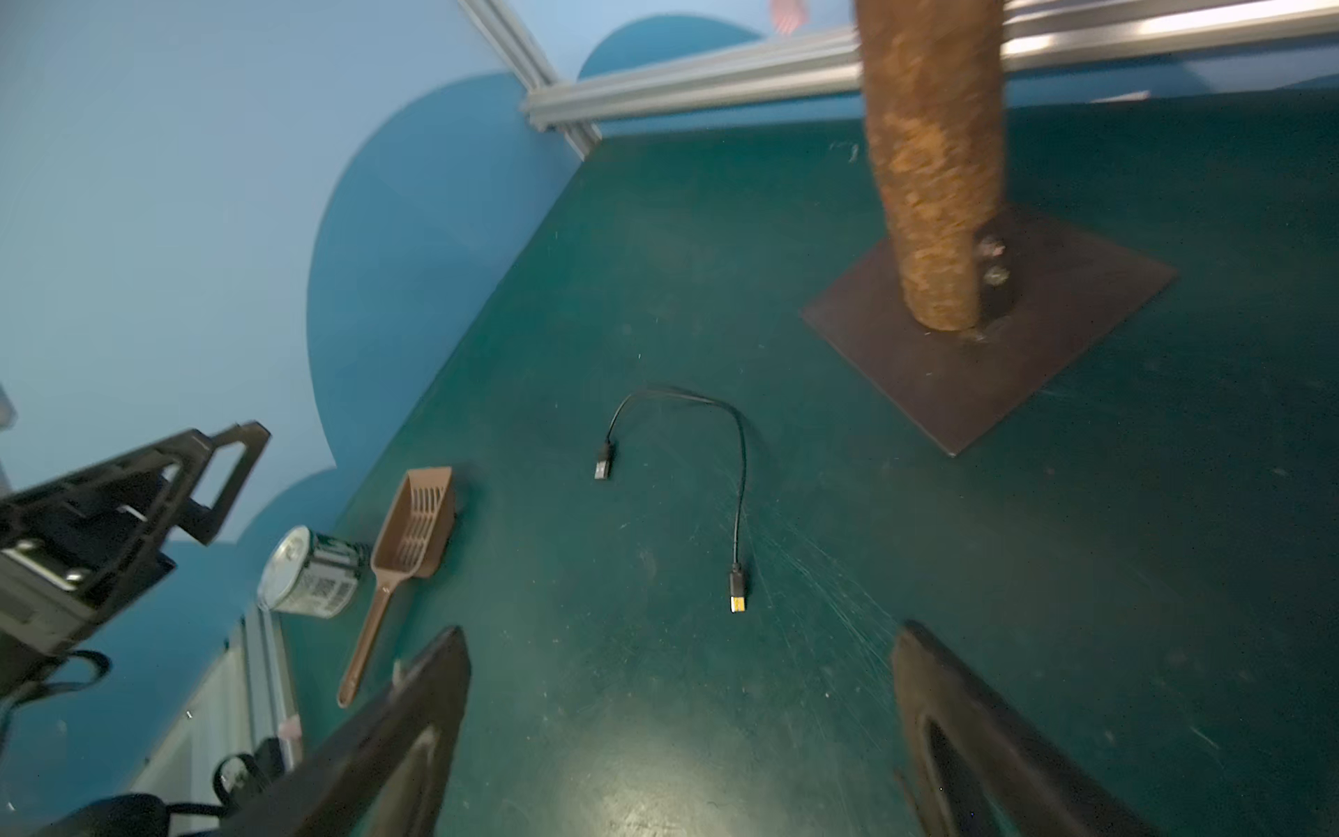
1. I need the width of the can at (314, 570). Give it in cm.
About 9.3 cm, judging by the image.
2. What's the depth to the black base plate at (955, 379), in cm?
Estimated at 27.5 cm.
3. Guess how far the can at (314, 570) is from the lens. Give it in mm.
Around 471 mm.
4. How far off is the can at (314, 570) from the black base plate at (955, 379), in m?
approx 0.587 m
